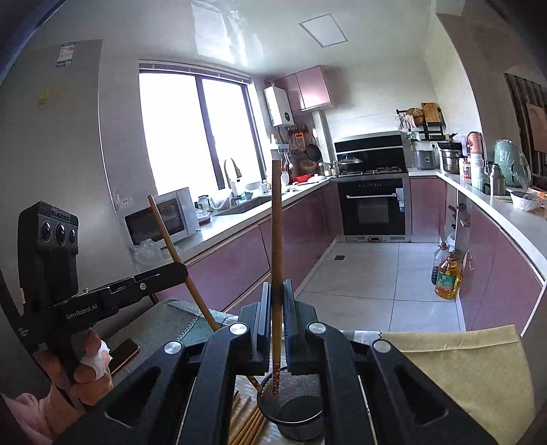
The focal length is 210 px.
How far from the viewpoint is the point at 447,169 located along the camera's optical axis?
137.4 cm

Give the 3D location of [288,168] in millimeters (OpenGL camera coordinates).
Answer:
(161, 820, -2430)

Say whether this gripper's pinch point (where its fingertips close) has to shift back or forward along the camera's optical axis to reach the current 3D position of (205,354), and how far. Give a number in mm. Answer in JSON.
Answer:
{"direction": "back", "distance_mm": 72}

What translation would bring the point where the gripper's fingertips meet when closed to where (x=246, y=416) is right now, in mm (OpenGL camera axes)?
(-46, -244, -107)

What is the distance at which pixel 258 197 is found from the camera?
1922 millimetres

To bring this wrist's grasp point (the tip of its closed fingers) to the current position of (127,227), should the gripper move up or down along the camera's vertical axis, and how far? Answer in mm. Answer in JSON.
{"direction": "up", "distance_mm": 78}

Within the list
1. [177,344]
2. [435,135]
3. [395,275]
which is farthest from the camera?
[435,135]

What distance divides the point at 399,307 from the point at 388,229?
1.117 m

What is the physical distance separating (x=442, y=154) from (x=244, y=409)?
219.6 cm

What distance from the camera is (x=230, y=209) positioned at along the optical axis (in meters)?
1.601

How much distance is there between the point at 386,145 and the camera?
2.097 m

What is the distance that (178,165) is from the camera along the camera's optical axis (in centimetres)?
148.3

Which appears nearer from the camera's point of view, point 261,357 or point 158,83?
point 261,357

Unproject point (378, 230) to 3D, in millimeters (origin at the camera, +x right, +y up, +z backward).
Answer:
(1186, 69, -2192)

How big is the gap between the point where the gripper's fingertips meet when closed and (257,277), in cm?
112.9

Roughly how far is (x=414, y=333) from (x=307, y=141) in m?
2.779

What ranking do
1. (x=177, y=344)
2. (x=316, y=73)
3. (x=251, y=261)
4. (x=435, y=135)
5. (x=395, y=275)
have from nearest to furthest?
(x=177, y=344) → (x=251, y=261) → (x=395, y=275) → (x=435, y=135) → (x=316, y=73)

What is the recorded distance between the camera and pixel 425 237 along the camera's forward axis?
1.898 metres

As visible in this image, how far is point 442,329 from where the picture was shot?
0.912 meters

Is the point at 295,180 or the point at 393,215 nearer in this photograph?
the point at 393,215

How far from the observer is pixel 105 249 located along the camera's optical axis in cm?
47.8

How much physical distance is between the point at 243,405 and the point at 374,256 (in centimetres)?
204.8

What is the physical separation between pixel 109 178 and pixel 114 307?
1275 millimetres

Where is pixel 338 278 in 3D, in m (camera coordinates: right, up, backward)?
(0.575, -0.375, -1.815)

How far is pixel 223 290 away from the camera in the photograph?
3.282 feet

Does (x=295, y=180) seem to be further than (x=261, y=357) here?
Yes

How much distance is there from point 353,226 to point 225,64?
2.336m
